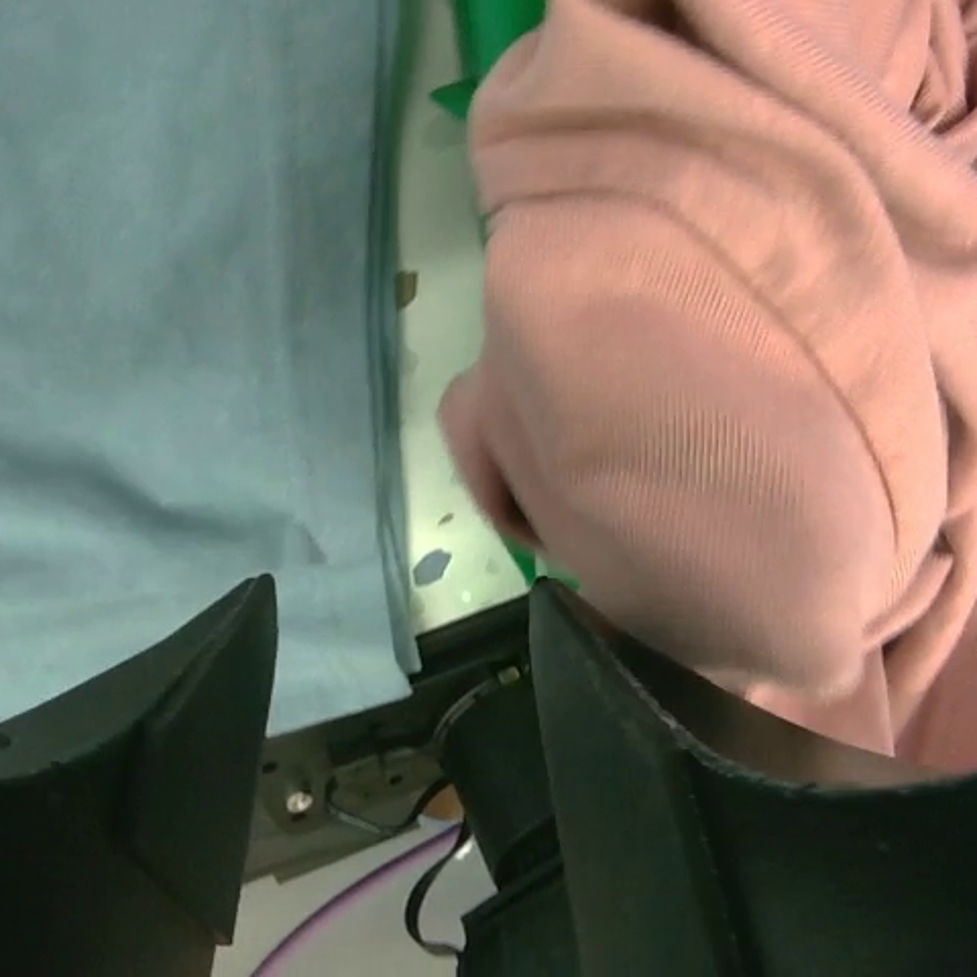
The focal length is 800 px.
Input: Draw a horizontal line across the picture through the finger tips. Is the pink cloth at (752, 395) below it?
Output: no
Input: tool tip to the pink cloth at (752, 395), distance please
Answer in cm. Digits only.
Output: 7.5
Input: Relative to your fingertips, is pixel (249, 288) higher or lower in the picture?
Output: higher
